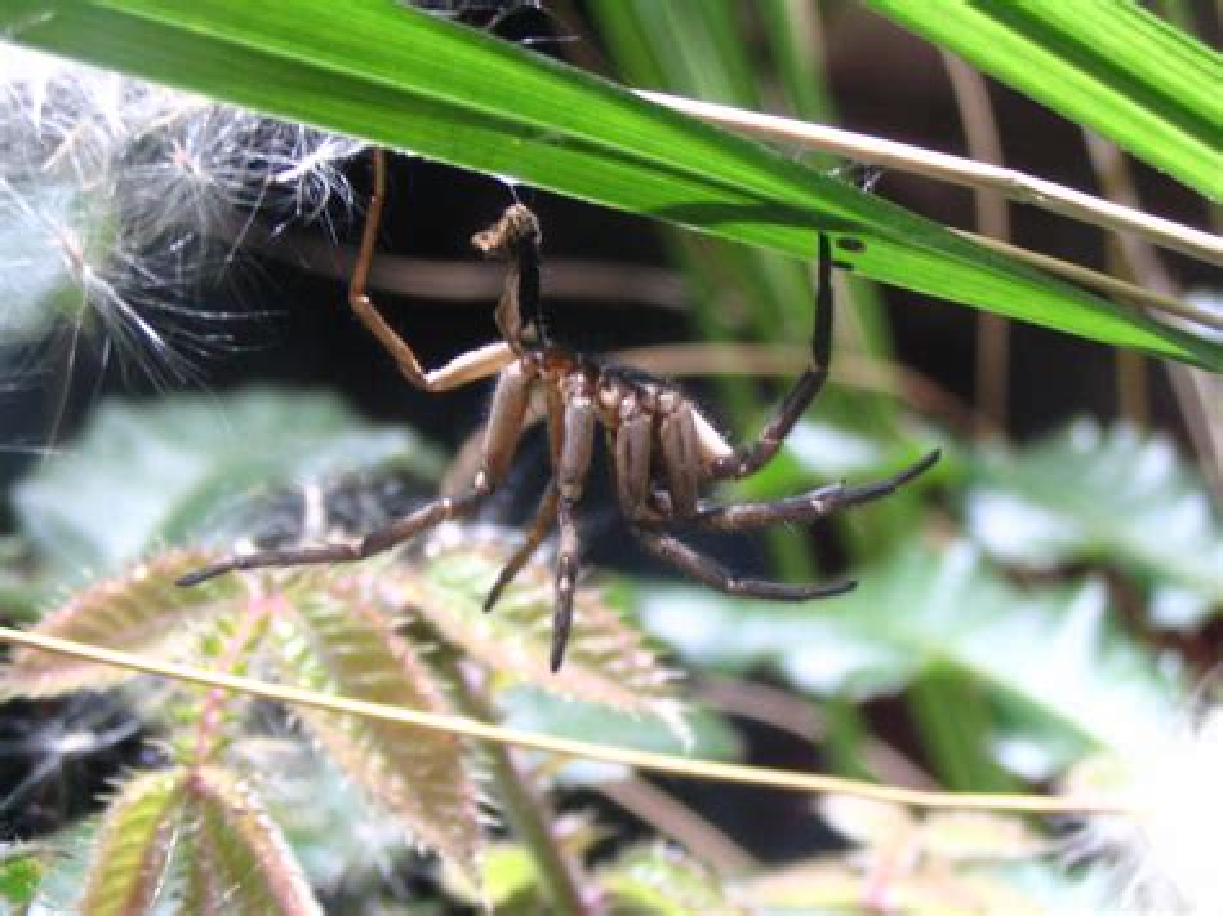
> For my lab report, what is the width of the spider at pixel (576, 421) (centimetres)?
3.5 cm.
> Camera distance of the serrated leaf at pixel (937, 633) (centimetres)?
21.3 cm.
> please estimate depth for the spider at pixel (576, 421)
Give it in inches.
6.3 in.
